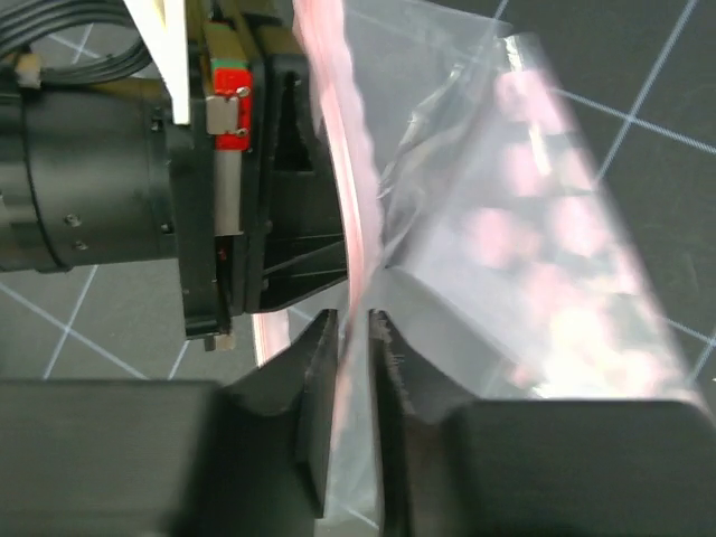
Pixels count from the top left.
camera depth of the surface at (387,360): 0.10 meters
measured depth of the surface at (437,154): 0.30 meters
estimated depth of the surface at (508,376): 0.29 meters
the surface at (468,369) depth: 0.30 meters
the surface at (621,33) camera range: 0.28 meters
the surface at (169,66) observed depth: 0.10 meters
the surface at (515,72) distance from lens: 0.30 meters
